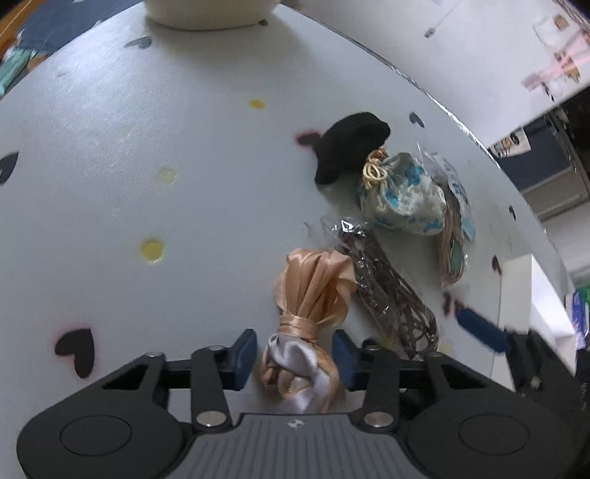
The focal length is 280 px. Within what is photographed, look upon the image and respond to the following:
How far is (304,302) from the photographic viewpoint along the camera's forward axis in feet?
0.470

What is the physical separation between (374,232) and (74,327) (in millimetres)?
220

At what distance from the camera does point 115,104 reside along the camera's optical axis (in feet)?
0.584

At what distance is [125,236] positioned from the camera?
0.500ft

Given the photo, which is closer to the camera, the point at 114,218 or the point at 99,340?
the point at 99,340

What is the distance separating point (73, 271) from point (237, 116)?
170 millimetres

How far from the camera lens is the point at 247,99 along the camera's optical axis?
229 millimetres

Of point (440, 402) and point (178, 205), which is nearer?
point (440, 402)

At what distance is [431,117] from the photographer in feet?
1.206

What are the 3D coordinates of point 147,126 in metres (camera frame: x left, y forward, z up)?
(0.111, 0.183, 0.089)

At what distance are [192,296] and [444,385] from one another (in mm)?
138

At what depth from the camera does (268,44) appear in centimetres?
27.7

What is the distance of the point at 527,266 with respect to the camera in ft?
0.884

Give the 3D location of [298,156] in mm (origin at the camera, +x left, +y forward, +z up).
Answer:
(-3, 227, 69)

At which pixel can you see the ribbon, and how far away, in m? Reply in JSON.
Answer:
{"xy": [315, 293], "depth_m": 0.143}

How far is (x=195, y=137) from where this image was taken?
195 millimetres

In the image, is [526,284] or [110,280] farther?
[526,284]

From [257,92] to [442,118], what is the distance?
0.314 m
